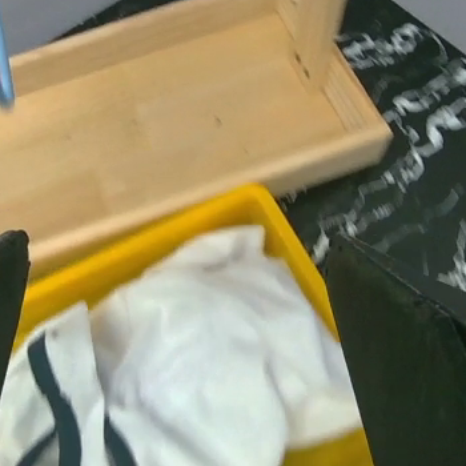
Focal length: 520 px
Can you tell me which way the gripper should slide sideways to line up with the white garment near [207, 365]? -> right
To place the yellow bin near [337, 465] at the white garment near [207, 365], would a person move it down or up in the picture? -> up
In this photo, with respect to the white garment near [207, 365], does the yellow bin near [337, 465] appear left or right? -> right
